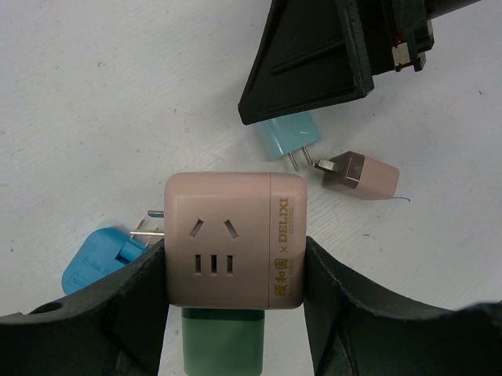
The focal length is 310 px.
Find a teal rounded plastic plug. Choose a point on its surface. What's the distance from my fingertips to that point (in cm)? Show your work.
Where the fingertips would meet: at (239, 241), depth ≈ 14.8 cm
Teal rounded plastic plug: at (285, 135), depth ≈ 23.3 cm
Forward = object depth - fingertip depth = 23.3 - 14.8 = 8.5 cm
Right of the fingertips ≈ 3.0 cm
Down from the fingertips ≈ -6.7 cm
Total distance = √(forward² + right² + down²) = √(8.5² + 3.0² + (-6.7)²) = 11.2 cm
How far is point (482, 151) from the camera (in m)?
0.287
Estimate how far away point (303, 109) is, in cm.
15.8
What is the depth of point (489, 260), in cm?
28.0
